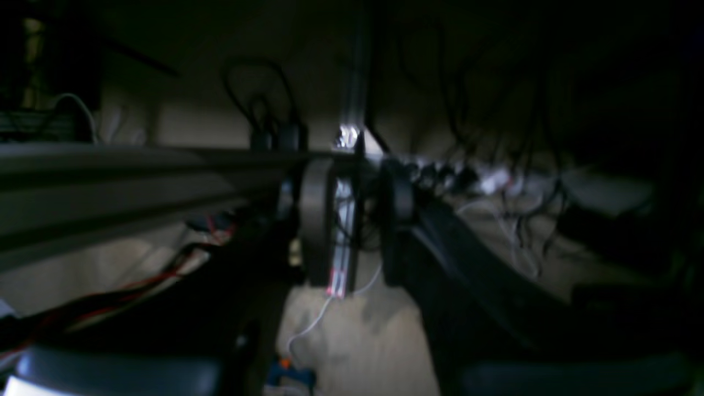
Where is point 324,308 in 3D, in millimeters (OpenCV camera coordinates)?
(-53, 208, 572)

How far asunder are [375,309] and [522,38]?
494mm

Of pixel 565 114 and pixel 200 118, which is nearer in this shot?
pixel 565 114

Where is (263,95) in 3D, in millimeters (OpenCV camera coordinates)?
(-168, -195, 572)

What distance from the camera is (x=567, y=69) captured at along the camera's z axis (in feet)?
1.40

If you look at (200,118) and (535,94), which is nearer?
(535,94)

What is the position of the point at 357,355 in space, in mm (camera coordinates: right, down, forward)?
(11, 301, 577)

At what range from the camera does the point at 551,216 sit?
1.530ft

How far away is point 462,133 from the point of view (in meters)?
0.49

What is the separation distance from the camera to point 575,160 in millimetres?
448

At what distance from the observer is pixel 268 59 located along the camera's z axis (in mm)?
557

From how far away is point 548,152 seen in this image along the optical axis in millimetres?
457

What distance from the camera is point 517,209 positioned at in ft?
1.57

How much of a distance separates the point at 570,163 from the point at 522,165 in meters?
0.07

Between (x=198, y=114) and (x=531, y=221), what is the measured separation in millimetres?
652

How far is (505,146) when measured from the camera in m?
0.47

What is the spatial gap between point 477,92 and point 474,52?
0.06 metres

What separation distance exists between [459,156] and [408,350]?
0.36m

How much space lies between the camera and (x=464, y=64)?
1.529 ft

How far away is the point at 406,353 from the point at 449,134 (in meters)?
0.40
